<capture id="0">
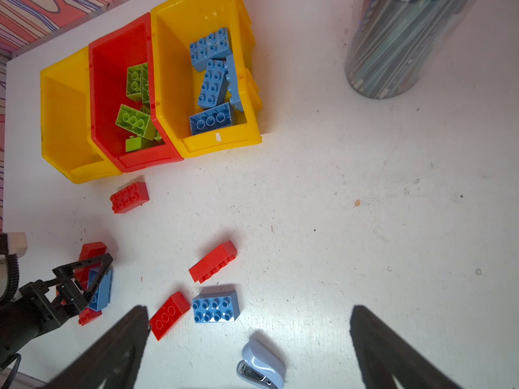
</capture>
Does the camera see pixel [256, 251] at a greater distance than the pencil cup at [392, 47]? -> Yes.
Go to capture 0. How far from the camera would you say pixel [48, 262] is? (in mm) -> 442
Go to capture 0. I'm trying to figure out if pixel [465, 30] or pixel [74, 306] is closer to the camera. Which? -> pixel [465, 30]
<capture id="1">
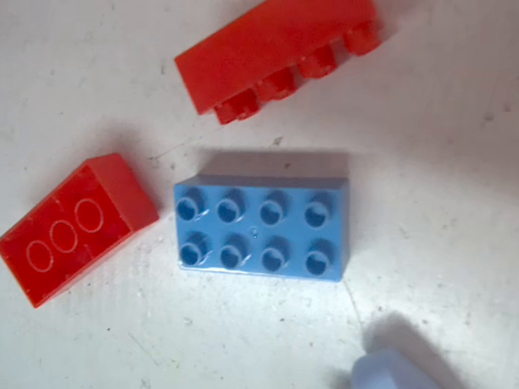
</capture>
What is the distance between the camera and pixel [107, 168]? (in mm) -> 189
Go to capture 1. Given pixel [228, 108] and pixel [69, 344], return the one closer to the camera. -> pixel [228, 108]
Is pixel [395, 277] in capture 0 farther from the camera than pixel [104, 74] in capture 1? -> Yes.
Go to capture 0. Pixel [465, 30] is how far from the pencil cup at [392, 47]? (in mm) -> 128
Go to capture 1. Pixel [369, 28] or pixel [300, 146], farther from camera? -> pixel [300, 146]
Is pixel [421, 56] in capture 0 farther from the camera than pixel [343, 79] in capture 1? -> Yes.
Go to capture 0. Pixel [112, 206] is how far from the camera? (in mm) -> 359
